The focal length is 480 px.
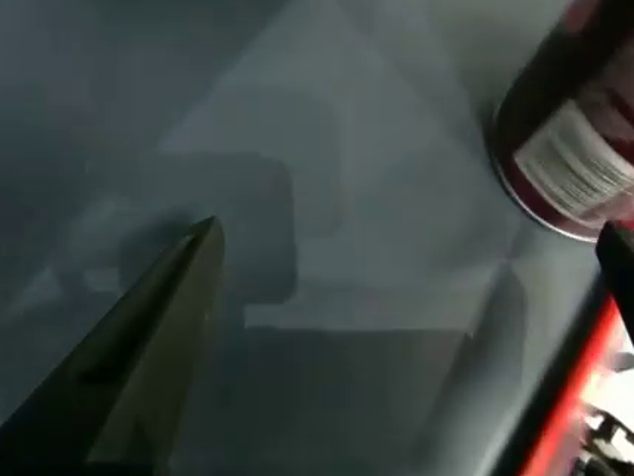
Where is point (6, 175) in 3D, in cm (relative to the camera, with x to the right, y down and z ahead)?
(-9.1, -1.8, 15.3)

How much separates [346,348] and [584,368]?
0.076 m

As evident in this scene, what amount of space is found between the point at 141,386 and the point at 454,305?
93 mm

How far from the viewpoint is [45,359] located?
0.139m

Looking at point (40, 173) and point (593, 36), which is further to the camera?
point (40, 173)

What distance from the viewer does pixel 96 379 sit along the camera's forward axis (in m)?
0.083

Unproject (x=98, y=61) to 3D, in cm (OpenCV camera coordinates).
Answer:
(-6.9, -5.6, 16.5)

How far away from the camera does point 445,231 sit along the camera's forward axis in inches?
5.91

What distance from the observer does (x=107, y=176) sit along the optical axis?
0.505 ft

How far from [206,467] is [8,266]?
0.260 ft

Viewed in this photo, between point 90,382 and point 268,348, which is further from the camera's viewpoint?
point 268,348

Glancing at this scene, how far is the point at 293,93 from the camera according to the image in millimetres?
164

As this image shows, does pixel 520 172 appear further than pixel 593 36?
Yes

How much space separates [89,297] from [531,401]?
133 millimetres

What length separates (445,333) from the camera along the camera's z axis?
141 mm

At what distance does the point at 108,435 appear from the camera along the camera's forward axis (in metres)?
0.072

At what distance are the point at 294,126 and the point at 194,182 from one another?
3.6cm

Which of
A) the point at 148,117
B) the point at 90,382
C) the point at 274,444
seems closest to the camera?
the point at 90,382

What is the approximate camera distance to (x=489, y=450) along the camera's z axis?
0.433ft

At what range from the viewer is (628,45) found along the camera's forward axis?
8.9cm

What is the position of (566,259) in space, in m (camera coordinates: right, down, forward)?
(0.081, 0.007, 0.148)

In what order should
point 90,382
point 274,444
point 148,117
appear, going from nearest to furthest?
1. point 90,382
2. point 274,444
3. point 148,117
